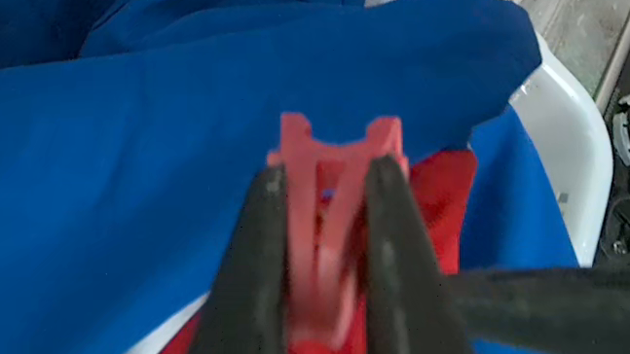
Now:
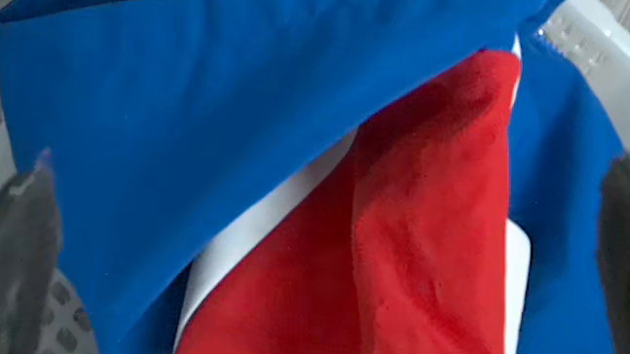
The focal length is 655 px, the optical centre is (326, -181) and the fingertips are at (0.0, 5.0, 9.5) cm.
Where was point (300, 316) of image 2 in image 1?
out of view
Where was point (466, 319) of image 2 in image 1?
out of view
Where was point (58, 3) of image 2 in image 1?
out of view
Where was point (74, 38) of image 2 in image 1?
out of view
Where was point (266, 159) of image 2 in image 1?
[193, 264]
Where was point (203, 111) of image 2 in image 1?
[127, 205]
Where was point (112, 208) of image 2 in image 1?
[22, 306]
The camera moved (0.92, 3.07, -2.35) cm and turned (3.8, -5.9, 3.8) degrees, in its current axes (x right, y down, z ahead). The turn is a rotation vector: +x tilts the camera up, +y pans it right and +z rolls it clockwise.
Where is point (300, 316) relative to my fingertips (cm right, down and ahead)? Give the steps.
Match in image 1: out of view, so can't triangulate
Estimated depth ≈ 20.8 cm
Right of the camera ≈ -0.8 cm
Down from the camera ≈ 14.8 cm
From the fingertips = (right, down, depth) - fingertips = (-0.8, 14.8, 20.8) - (0.0, 5.0, 9.5) = (-0.8, 9.8, 11.3) cm
Would closing now pinch that exact spot? no
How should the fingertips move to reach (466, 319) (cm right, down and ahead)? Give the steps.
Match in image 1: out of view, so can't triangulate
Estimated depth ≈ 18.2 cm
Right of the camera ≈ 3.9 cm
Down from the camera ≈ 13.0 cm
From the fingertips = (right, down, depth) - fingertips = (3.9, 13.0, 18.2) - (0.0, 5.0, 9.5) = (3.9, 8.0, 8.7) cm
Would closing now pinch that exact spot? no
